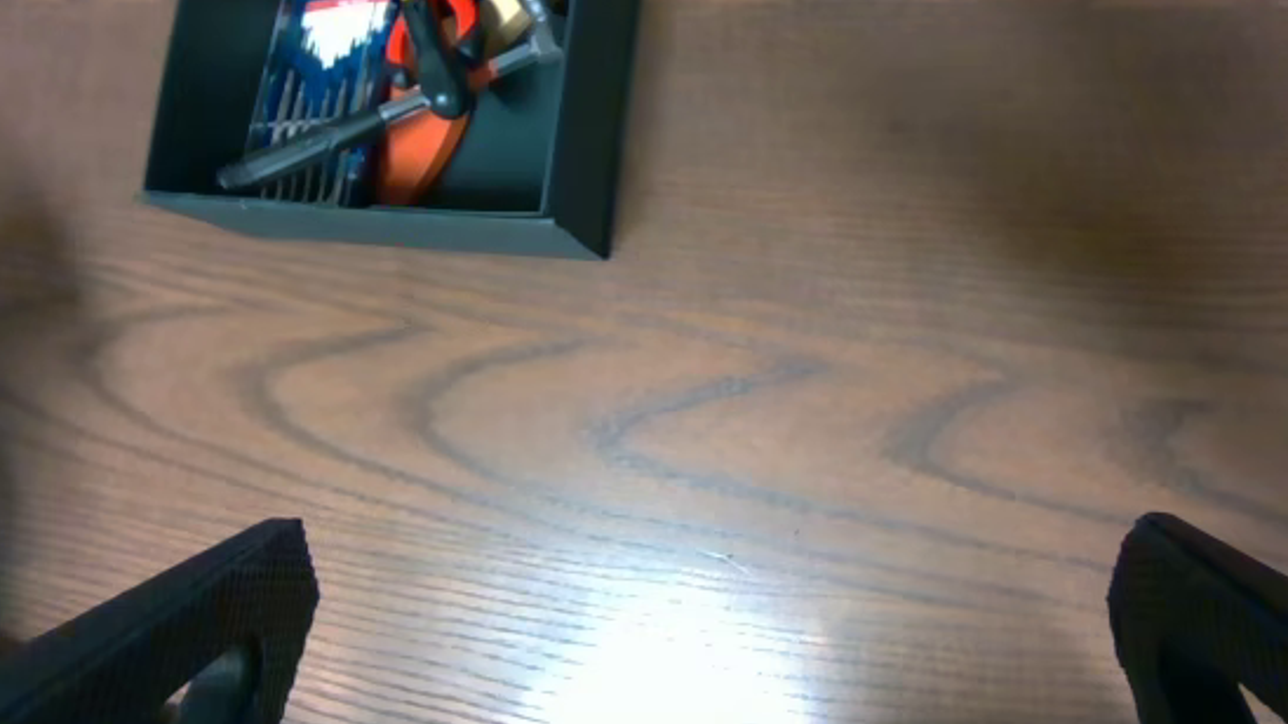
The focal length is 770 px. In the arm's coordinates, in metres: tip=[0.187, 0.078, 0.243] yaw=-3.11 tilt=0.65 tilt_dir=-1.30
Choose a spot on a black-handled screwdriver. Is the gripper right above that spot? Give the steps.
Black-handled screwdriver: pixel (356, 130)
Going straight down, the gripper lands at: (775, 494)
Offset right in the picture: about -0.190 m
Offset up in the picture: about 0.167 m
Picture right, in the arm's axes = (cos(yaw), sin(yaw)) = (cos(-3.11), sin(-3.11)) = (-1.000, -0.032)
Picture up, in the arm's axes = (-sin(yaw), cos(yaw)) = (0.032, -1.000)
Move = offset right * picture right + offset up * picture up = -0.190 * (-1.000, -0.032) + 0.167 * (0.032, -1.000) = (0.195, -0.161) m
New position = tip + move = (0.187, 0.078) + (0.195, -0.161) = (0.382, -0.083) m
Length of the move = sqrt(0.195^2 + (-0.161)^2) = 0.253 m
Lined up (within 0.02 m)? 0.253 >= 0.02, so no
